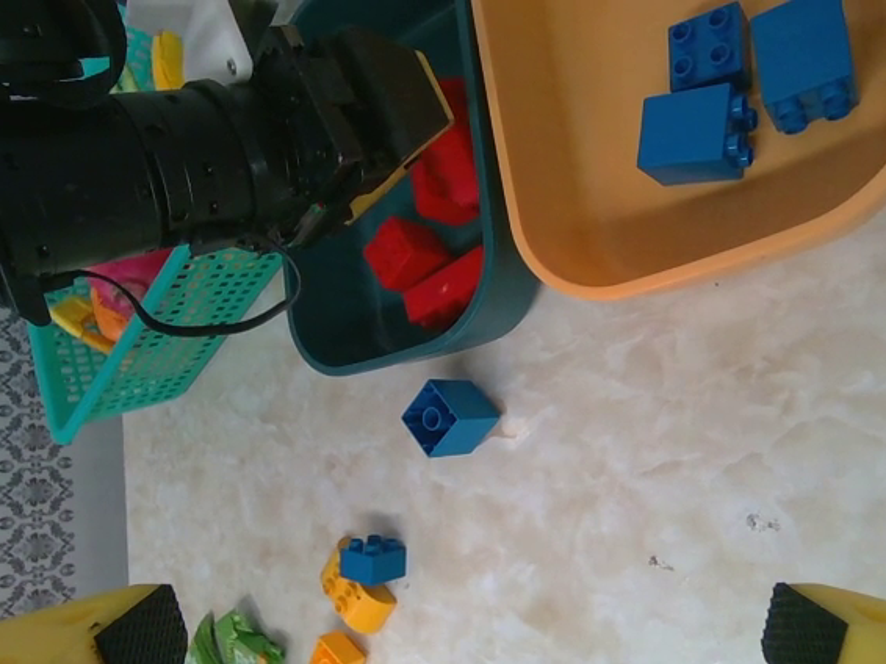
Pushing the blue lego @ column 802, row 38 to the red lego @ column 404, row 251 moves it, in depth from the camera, farther
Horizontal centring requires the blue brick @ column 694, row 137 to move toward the left.
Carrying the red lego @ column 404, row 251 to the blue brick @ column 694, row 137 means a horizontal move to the right in the frame.
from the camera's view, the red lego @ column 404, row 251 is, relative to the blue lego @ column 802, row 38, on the left.
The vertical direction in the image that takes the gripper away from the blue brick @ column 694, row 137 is down.
